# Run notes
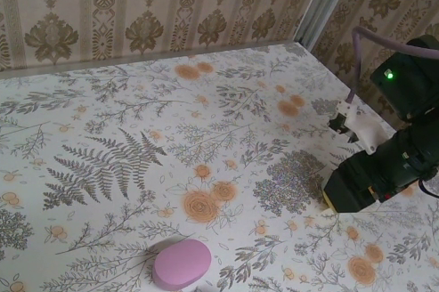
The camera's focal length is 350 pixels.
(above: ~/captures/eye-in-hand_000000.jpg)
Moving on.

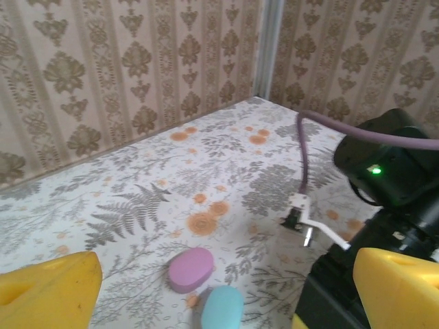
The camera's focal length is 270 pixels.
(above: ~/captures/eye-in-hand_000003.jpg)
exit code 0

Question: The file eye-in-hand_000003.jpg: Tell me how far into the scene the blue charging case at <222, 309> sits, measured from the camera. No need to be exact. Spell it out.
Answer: twenty-eight centimetres

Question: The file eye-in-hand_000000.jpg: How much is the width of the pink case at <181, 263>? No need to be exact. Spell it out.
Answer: four centimetres

